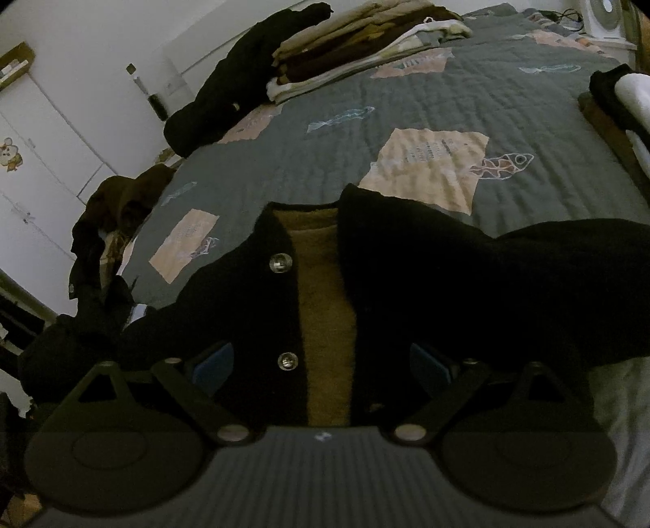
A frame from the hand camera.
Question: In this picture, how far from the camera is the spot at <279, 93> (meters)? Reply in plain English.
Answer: The spot at <279, 93> sits 0.882 meters from the camera.

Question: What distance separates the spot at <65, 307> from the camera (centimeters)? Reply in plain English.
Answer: The distance from the camera to the spot at <65, 307> is 148.9 centimeters.

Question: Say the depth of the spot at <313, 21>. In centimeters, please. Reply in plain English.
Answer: The spot at <313, 21> is at a depth of 76.3 centimeters.

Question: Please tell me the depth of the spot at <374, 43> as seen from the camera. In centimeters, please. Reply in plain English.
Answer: The camera is separated from the spot at <374, 43> by 74.1 centimeters.

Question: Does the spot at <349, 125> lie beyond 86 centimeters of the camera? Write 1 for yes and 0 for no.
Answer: 0

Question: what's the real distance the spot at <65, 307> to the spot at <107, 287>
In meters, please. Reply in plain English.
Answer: The actual distance between the spot at <65, 307> and the spot at <107, 287> is close to 1.652 meters.

